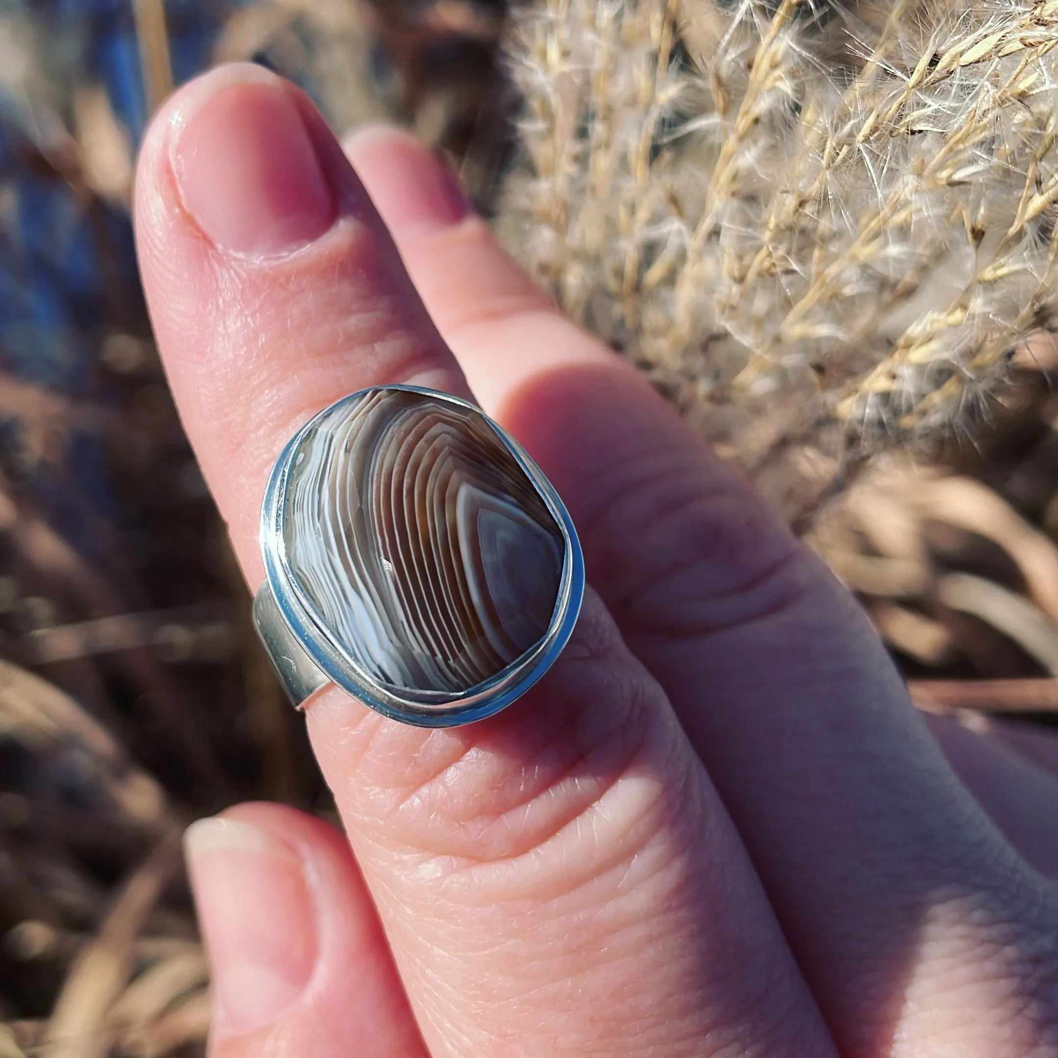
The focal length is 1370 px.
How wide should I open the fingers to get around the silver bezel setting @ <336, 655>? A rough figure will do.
2 centimetres
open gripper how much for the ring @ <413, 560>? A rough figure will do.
2 centimetres
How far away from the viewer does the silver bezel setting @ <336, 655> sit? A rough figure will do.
8 centimetres
